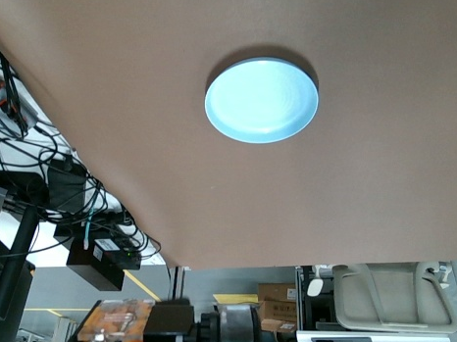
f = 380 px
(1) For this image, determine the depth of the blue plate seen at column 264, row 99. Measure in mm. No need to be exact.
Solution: Its depth is about 643 mm.
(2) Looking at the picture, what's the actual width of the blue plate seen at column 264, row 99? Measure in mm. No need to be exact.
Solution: The blue plate seen at column 264, row 99: about 186 mm.
